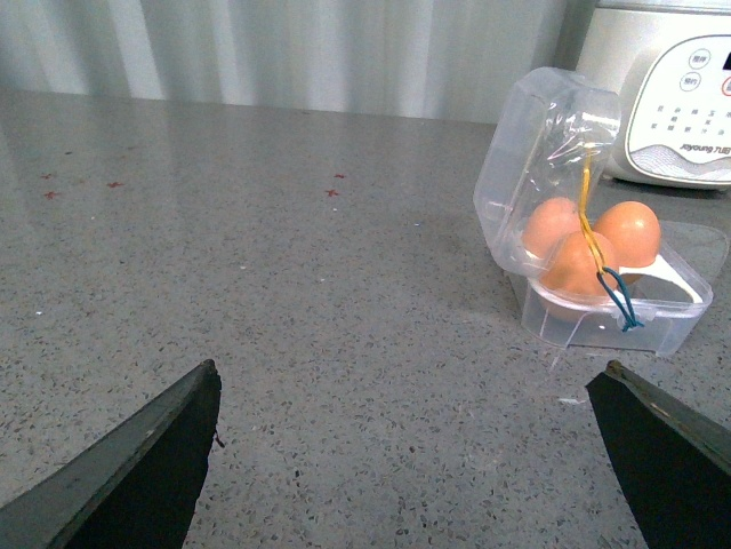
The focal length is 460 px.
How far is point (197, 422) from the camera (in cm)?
8.8
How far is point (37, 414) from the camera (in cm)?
20.8
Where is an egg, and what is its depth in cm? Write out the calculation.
Position in the image: (631, 225)
Opposite edges: (613, 207), (654, 261)
Size in the image = sqrt((654 - 613)^2 + (261 - 207)^2) = 68 px
Actual size ≈ 4.2 cm
Depth = focal length * actual size / size in the image = 460 * 4.2 / 68 = 28.4 cm
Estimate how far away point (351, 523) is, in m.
0.173
